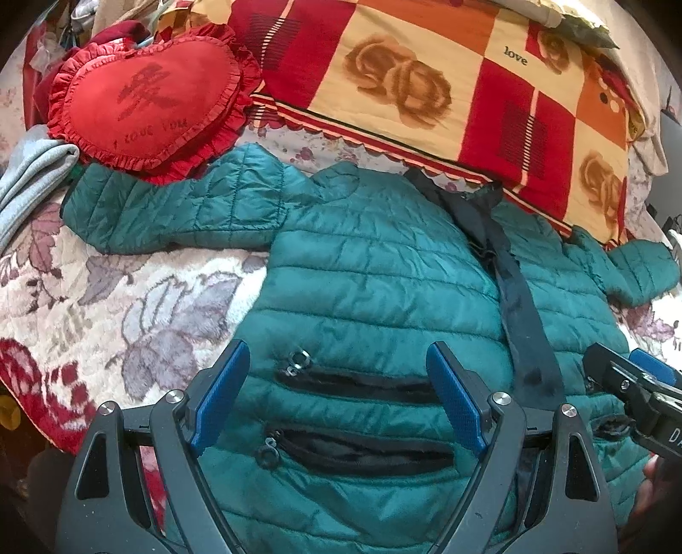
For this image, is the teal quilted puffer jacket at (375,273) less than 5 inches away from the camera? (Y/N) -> N.
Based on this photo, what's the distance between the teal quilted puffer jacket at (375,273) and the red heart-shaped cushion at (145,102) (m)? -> Around 0.466 metres.
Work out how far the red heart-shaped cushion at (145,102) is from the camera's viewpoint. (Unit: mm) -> Around 276 millimetres.
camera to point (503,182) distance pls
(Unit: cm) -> Around 39.0 centimetres.
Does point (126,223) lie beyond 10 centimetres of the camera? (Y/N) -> Y.
